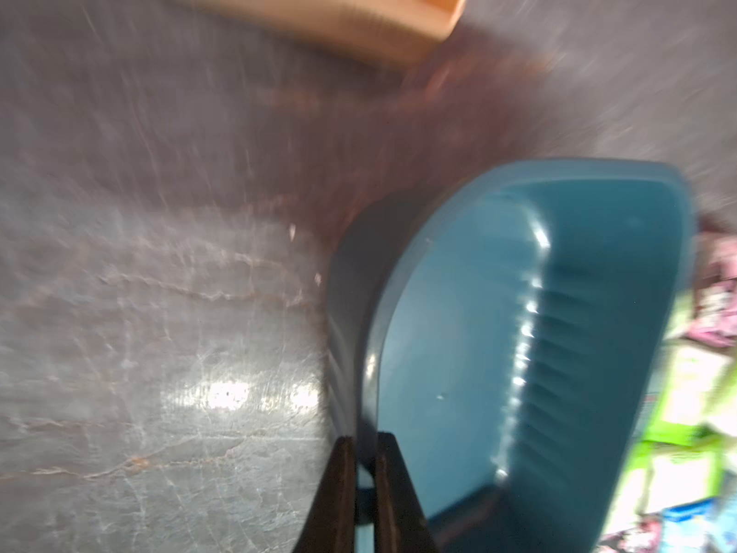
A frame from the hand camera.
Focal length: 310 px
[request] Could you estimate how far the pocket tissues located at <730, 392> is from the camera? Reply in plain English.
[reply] In this image, the depth of the pocket tissues located at <730, 392> is roughly 9.7 in.
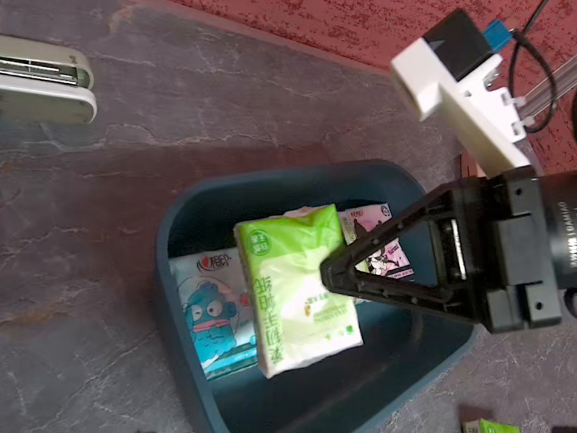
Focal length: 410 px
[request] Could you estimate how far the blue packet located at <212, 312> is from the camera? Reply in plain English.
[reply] In this image, the depth of the blue packet located at <212, 312> is roughly 10.0 in.
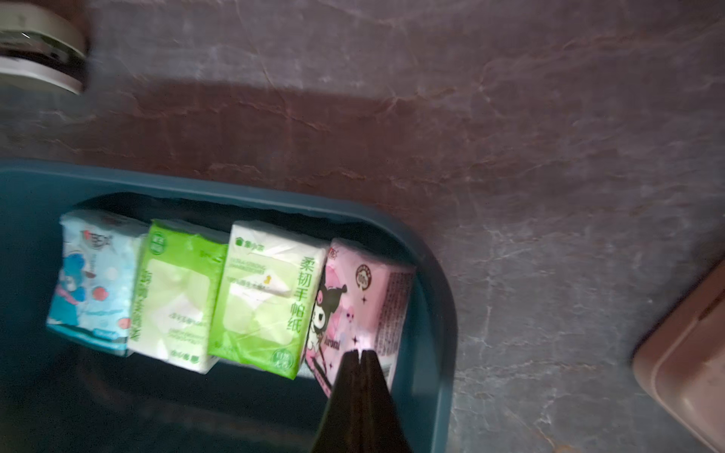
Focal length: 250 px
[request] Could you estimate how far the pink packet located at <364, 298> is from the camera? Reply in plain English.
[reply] In this image, the depth of the pink packet located at <364, 298> is roughly 4.5 in.
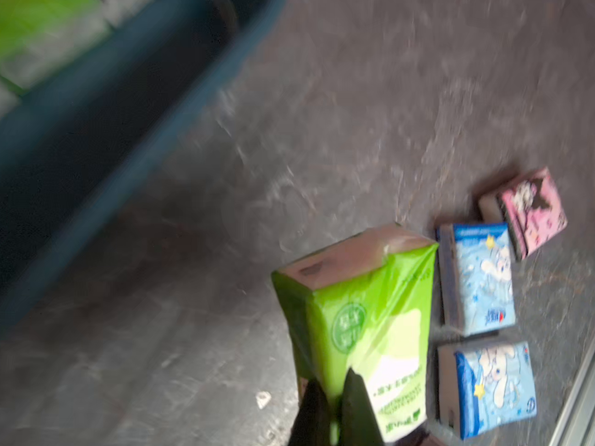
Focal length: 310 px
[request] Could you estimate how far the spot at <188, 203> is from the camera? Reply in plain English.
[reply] In this image, the depth of the spot at <188, 203> is roughly 7.1 in.
